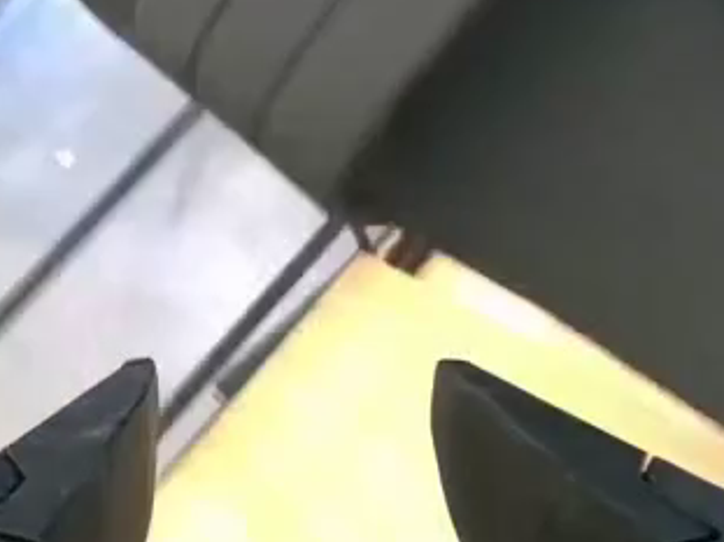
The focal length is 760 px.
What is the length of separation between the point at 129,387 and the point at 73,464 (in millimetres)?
24

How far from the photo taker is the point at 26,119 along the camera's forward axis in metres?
2.307

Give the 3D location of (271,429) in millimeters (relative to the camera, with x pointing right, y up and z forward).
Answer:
(-45, -78, 371)

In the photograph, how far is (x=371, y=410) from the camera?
366 mm

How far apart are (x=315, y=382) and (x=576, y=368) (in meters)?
0.120

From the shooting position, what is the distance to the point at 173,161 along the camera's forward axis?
201.1 centimetres

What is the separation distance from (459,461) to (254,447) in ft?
0.935

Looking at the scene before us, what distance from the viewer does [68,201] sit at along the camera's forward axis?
203.5 centimetres

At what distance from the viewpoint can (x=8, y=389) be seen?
5.611 feet

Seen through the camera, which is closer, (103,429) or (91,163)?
(103,429)

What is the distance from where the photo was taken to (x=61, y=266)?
190.2cm

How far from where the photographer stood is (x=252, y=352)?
14.69 inches

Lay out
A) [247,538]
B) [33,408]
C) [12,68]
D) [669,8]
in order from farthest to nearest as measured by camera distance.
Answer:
[12,68]
[33,408]
[247,538]
[669,8]

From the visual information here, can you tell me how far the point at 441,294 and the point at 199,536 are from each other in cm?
16.8

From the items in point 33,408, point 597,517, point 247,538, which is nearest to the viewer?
point 597,517

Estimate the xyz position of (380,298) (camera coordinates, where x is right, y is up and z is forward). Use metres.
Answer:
(0.008, -0.014, 0.400)

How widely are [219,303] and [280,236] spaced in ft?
0.714

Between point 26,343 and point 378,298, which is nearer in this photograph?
point 378,298

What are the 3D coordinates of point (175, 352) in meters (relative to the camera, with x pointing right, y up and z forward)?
(-0.421, -0.185, 1.663)

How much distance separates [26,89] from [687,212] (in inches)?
101.99

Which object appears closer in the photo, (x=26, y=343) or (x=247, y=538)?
(x=247, y=538)

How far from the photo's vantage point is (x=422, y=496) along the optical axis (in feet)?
1.109

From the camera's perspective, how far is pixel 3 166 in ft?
7.231
